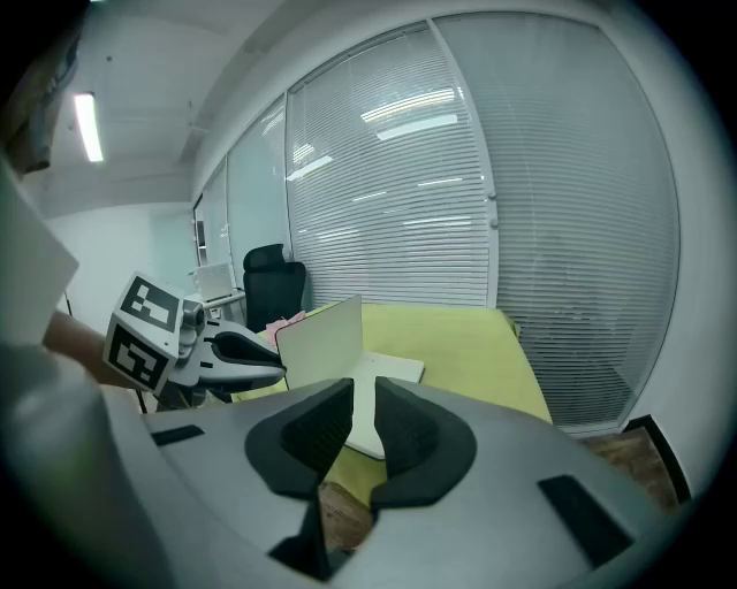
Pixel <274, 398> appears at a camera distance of 65 millimetres.
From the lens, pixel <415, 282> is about 720 millimetres away.
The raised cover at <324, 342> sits 265 millimetres from the camera.
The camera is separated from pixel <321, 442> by 67 millimetres.
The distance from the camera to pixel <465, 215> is 570 millimetres.
